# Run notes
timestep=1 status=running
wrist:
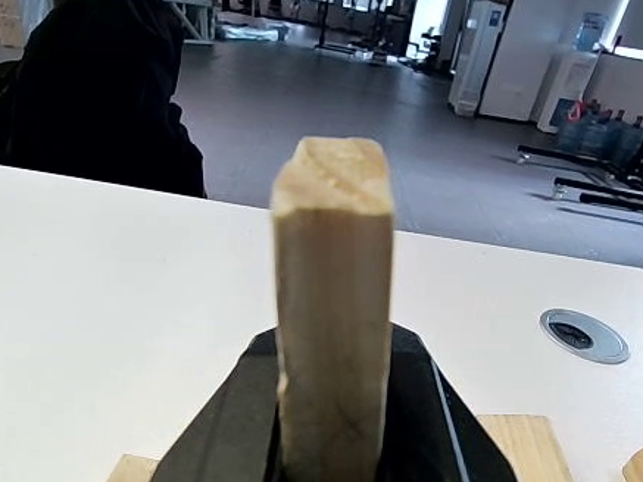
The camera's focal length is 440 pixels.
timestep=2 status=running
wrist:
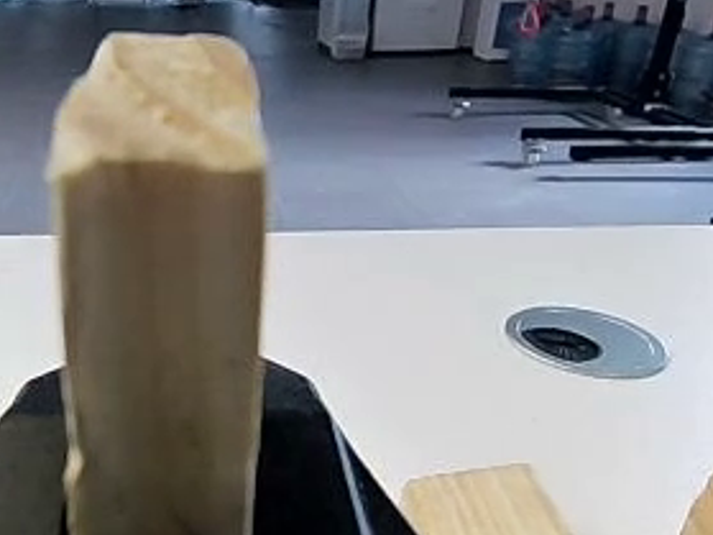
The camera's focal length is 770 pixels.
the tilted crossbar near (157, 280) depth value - 48 mm
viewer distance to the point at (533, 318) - 309 mm
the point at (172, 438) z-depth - 52 mm
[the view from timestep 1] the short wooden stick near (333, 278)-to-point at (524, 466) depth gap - 118 mm
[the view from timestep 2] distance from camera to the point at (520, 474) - 194 mm
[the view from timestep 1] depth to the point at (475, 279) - 352 mm
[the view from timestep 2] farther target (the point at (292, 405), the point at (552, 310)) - the point at (552, 310)
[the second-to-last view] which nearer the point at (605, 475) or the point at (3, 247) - the point at (605, 475)
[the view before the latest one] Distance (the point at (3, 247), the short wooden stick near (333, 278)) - 331 mm
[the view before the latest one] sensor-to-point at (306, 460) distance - 51 mm
